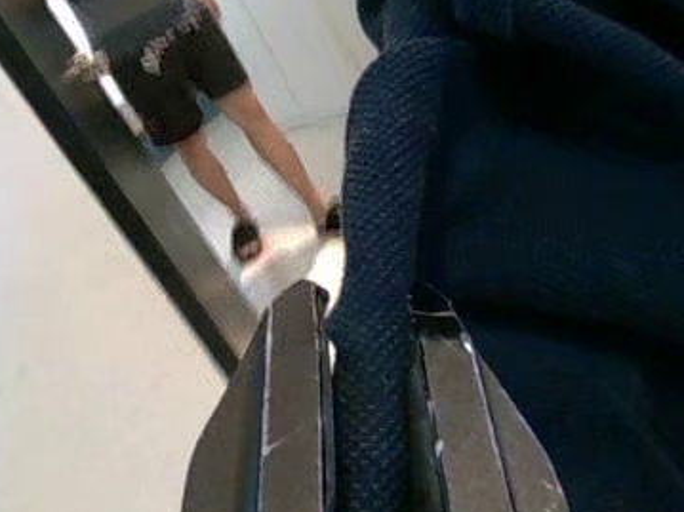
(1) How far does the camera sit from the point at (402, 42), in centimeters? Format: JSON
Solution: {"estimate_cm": 9.3}
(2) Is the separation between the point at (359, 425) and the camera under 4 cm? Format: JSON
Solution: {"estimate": false}
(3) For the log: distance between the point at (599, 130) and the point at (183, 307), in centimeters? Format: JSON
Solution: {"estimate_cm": 81.0}
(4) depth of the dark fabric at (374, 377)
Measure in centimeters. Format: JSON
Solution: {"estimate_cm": 7.6}
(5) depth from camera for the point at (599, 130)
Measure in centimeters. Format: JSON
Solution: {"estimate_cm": 10.5}
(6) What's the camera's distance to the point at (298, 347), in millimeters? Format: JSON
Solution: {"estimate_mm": 78}
